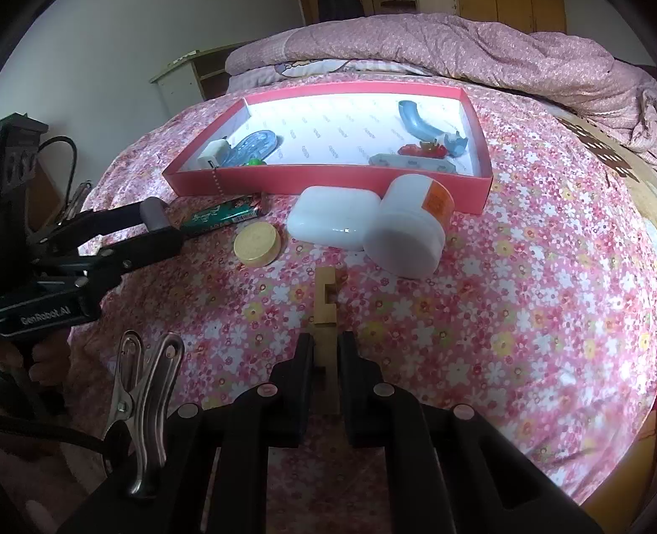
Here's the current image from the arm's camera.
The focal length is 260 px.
farther one between the spot at pixel x=431, y=247 and the spot at pixel x=406, y=67 ... The spot at pixel x=406, y=67.
deeper of the spot at pixel x=445, y=344 and the pink tray at pixel x=329, y=179 ... The pink tray at pixel x=329, y=179.
estimated depth of the spot at pixel x=396, y=176 ... 0.15 m.
